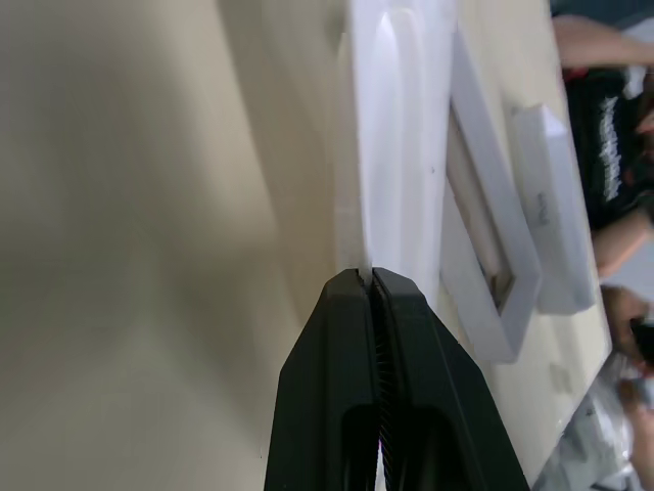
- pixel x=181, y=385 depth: 10.0 centimeters
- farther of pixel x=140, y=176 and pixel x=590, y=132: pixel x=590, y=132
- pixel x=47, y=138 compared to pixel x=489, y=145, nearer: pixel x=47, y=138
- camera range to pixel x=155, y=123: 10.4 centimeters
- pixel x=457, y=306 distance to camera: 22.3 centimeters
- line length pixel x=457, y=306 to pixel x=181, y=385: 16.4 centimeters
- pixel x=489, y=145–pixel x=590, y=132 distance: 90.3 centimeters
